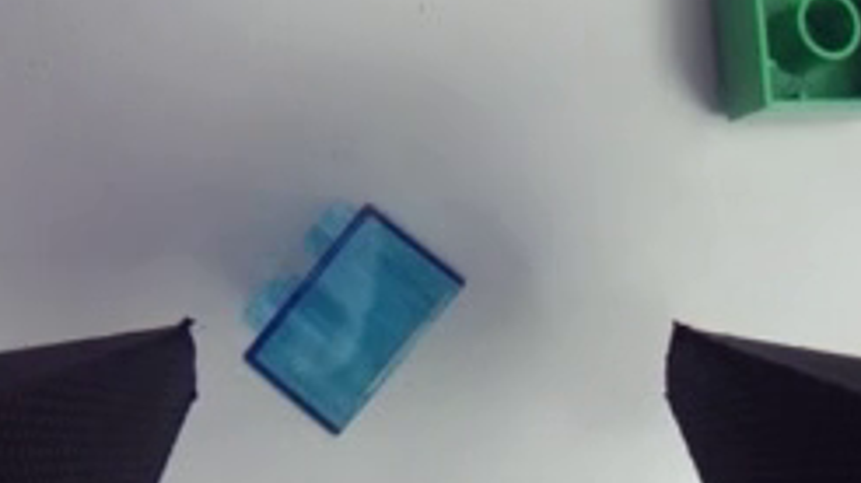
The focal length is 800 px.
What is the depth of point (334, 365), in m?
0.116
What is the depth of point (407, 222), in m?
0.148
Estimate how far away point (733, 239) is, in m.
0.147
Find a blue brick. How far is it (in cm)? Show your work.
Location: (358, 313)
Edge pixels: (278, 391), (407, 235)
Apparent size = √((407 − 278)² + (391 − 235)²) = 202 px
Real size ≈ 3.1 cm
Distance = focal length × real size ÷ apparent size = 800 × 3.1 ÷ 202 = 12.3 cm
